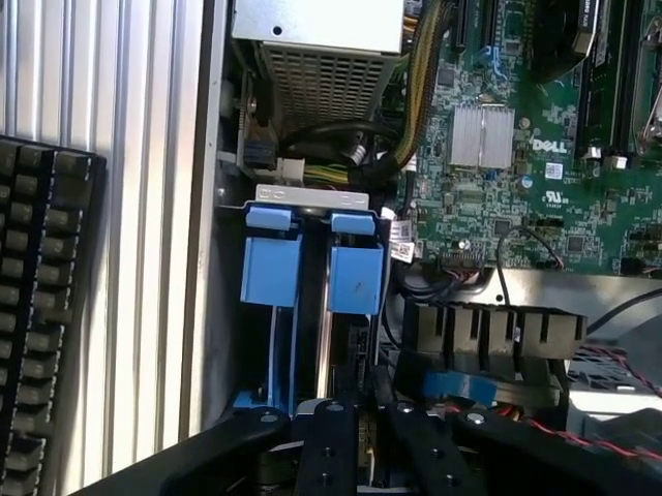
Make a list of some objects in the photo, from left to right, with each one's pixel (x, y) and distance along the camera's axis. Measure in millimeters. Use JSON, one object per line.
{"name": "black keyboard", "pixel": [50, 195], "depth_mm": 279}
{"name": "silver heat sink", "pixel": [336, 60], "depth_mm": 157}
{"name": "black yellow cable bundle", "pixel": [336, 175], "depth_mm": 227}
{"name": "black yellow cable bundle", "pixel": [435, 21], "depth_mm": 215}
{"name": "silver heat sink", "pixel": [482, 136], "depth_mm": 291}
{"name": "green motherboard", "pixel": [601, 214], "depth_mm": 304}

